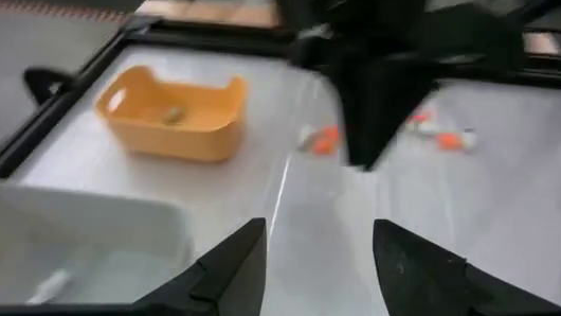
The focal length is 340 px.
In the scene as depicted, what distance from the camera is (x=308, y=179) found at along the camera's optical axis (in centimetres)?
37.7

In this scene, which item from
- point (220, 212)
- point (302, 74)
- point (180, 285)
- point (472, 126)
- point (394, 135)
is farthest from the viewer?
point (302, 74)

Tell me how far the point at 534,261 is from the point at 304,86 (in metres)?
0.340

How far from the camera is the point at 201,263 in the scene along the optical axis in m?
0.073

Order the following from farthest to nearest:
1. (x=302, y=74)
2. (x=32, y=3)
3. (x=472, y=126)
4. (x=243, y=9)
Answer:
(x=32, y=3) → (x=243, y=9) → (x=302, y=74) → (x=472, y=126)

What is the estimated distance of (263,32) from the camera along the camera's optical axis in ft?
1.893

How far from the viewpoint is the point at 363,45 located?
9.33 inches

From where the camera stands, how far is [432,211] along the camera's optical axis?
0.347 m

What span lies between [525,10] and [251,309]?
0.530m

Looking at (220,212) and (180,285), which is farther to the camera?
(220,212)

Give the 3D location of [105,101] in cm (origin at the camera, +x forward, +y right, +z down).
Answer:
(38.6, -19.4, -6.2)

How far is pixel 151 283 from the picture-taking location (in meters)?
0.292

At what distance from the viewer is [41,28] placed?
2375mm

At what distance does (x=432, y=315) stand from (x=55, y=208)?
0.986 ft

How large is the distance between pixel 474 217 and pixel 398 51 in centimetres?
21.6

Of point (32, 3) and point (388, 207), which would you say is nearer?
point (388, 207)

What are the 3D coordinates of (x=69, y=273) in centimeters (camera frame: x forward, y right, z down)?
(29.5, -18.3, 10.0)

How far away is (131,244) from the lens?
299mm

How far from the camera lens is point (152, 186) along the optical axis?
37.2cm

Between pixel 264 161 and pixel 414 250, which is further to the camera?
pixel 264 161

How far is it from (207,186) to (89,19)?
2.628m

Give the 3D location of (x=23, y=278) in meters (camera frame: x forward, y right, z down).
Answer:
(0.293, -0.220, 0.103)

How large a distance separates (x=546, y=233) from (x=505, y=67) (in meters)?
0.243
